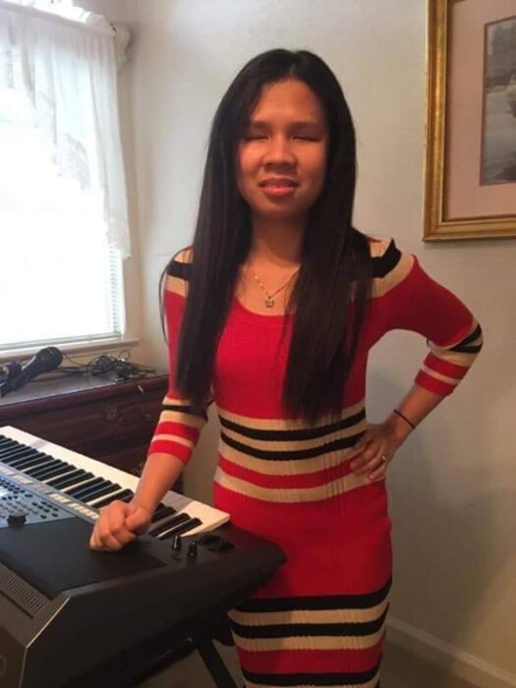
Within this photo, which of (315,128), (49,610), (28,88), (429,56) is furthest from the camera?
(28,88)

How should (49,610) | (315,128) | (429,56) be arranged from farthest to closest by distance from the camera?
1. (429,56)
2. (315,128)
3. (49,610)

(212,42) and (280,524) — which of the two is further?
(212,42)

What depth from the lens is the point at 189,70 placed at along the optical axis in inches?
85.6

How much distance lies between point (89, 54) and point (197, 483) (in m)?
1.70

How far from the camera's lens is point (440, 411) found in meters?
1.65

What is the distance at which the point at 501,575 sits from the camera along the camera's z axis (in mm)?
1592

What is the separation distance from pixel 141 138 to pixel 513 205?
1550mm

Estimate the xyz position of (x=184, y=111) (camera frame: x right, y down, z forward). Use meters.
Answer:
(-0.28, -0.87, 2.22)

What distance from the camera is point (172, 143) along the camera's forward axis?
229cm

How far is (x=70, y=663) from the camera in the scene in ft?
2.00

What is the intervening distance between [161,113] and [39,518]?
5.89ft

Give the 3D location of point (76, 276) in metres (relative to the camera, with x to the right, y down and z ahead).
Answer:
(-0.73, -0.27, 2.37)

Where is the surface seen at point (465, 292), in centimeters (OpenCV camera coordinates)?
(54, -13, 155)

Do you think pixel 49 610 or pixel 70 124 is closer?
pixel 49 610

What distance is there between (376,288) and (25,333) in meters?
1.69

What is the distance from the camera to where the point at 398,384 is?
5.71 ft

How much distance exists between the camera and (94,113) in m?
2.20

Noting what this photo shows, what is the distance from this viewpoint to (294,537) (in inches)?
37.1

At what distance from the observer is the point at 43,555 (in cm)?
79

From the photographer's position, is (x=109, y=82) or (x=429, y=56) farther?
(x=109, y=82)

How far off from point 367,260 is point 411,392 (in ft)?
1.11

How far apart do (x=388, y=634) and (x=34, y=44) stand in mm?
2262
